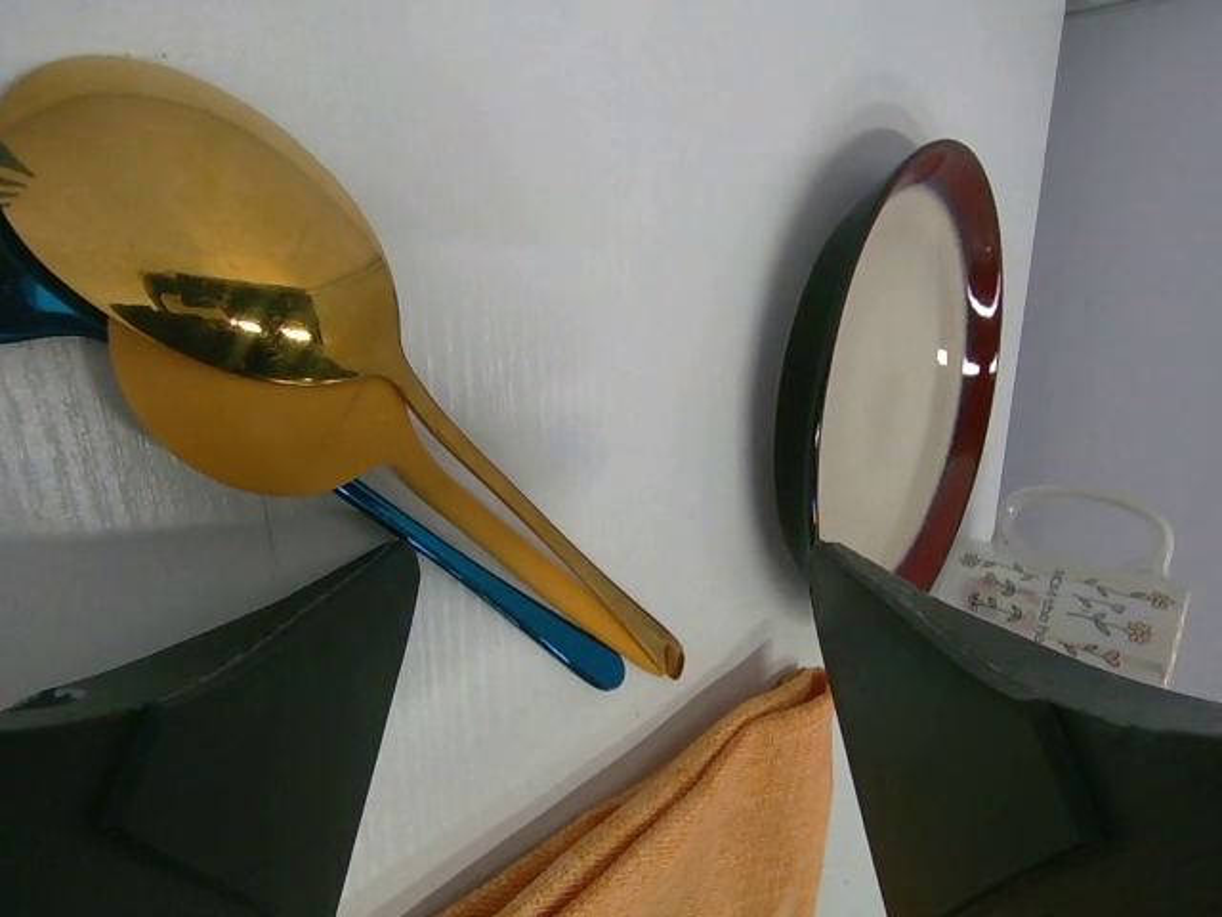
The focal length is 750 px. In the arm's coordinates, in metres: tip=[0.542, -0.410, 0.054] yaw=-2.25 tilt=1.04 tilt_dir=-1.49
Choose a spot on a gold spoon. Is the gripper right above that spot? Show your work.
Gold spoon: pixel (167, 201)
Going straight down, the gripper lands at: (513, 528)
Gap right in the image ≈ -0.064 m
Gap up in the image ≈ 0.064 m
Image right, in the arm's axes = (cos(yaw), sin(yaw)) = (cos(-2.25), sin(-2.25)) = (-0.628, -0.778)
Image up, in the arm's axes = (-sin(yaw), cos(yaw)) = (0.778, -0.628)
Move = gap right · image right + gap up · image up = -0.064 · (-0.628, -0.778) + 0.064 · (0.778, -0.628) = (0.090, 0.010) m
New position = tip + move = (0.542, -0.410) + (0.090, 0.010) = (0.632, -0.400) m
Length of the move = √(0.090² + 0.010²) = 0.091 m
Lined up (within 0.02 m)? 0.091 ≥ 0.02, so no
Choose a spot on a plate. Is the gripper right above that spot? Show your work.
Plate: pixel (888, 371)
Going straight down, the gripper lands at: (513, 528)
Gap right in the image ≈ 0.204 m
Gap up in the image ≈ 0.015 m
Image right, in the arm's axes = (cos(yaw), sin(yaw)) = (cos(-2.25), sin(-2.25)) = (-0.628, -0.778)
Image up, in the arm's axes = (-sin(yaw), cos(yaw)) = (0.778, -0.628)
Move = gap right · image right + gap up · image up = 0.204 · (-0.628, -0.778) + 0.015 · (0.778, -0.628) = (-0.116, -0.168) m
New position = tip + move = (0.542, -0.410) + (-0.116, -0.168) = (0.426, -0.578) m
Length of the move = √((-0.116)² + (-0.168)²) = 0.204 m
Lined up (within 0.02 m)? 0.204 ≥ 0.02, so no
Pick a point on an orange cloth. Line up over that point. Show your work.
Orange cloth: pixel (722, 831)
Going straight down, the gripper lands at: (513, 528)
Gap right in the image ≈ 0.081 m
Gap up in the image ≈ -0.130 m
Image right, in the arm's axes = (cos(yaw), sin(yaw)) = (cos(-2.25), sin(-2.25)) = (-0.628, -0.778)
Image up, in the arm's axes = (-sin(yaw), cos(yaw)) = (0.778, -0.628)
Move = gap right · image right + gap up · image up = 0.081 · (-0.628, -0.778) + (-0.130) · (0.778, -0.628) = (-0.152, 0.019) m
New position = tip + move = (0.542, -0.410) + (-0.152, 0.019) = (0.390, -0.391) m
Length of the move = √((-0.152)² + 0.019²) = 0.153 m
Already lined up (within 0.02 m)? 0.153 ≥ 0.02, so no
